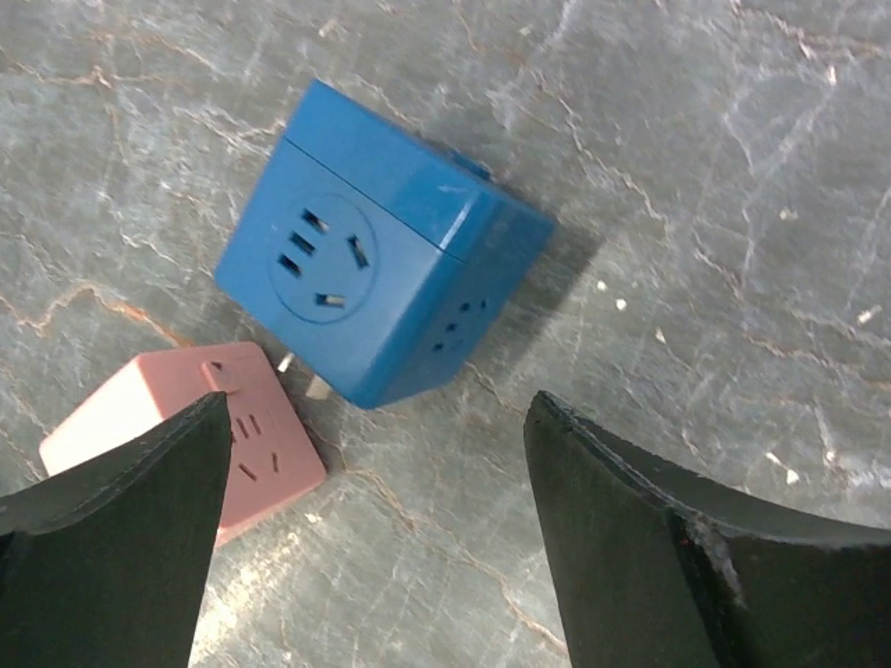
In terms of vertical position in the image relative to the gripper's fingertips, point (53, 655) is further down.
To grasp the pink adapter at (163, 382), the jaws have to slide left.
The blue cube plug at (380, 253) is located 4 centimeters from the end effector's fingertips.
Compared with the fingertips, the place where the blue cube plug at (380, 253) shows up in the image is higher.
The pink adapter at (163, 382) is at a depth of 18 centimeters.
